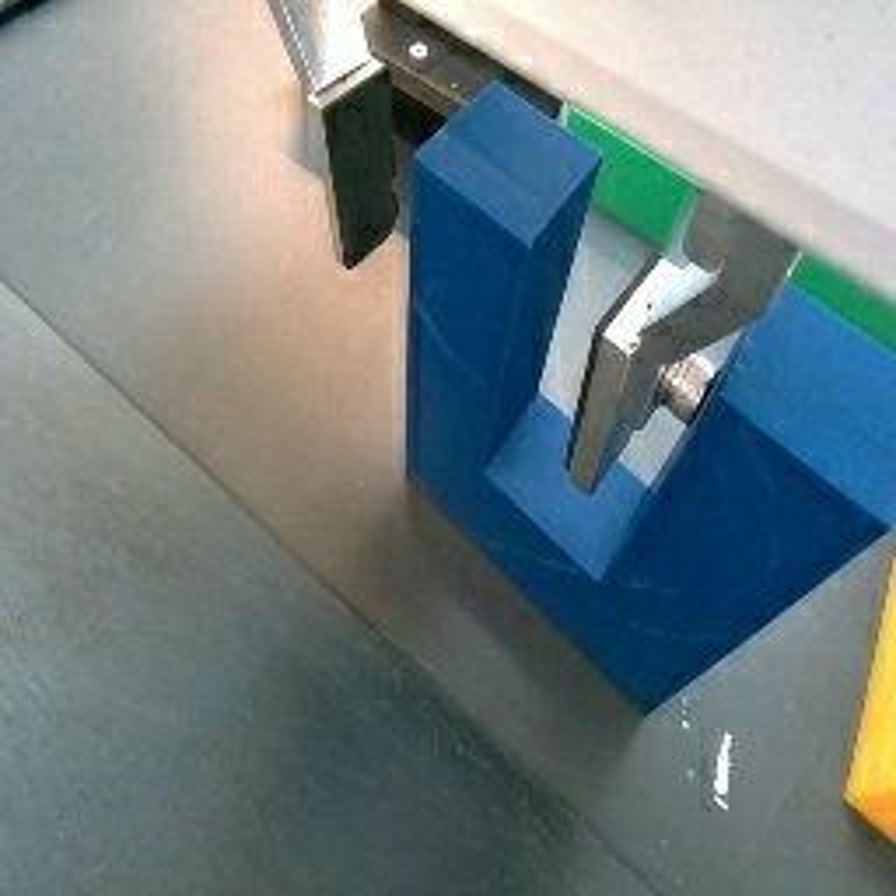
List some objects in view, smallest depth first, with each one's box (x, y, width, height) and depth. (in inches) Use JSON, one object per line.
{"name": "blue U-shaped block", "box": [406, 84, 490, 626], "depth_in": 3.6}
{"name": "green block", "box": [791, 256, 105, 94], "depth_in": 8.7}
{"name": "green block", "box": [567, 108, 129, 140], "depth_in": 9.7}

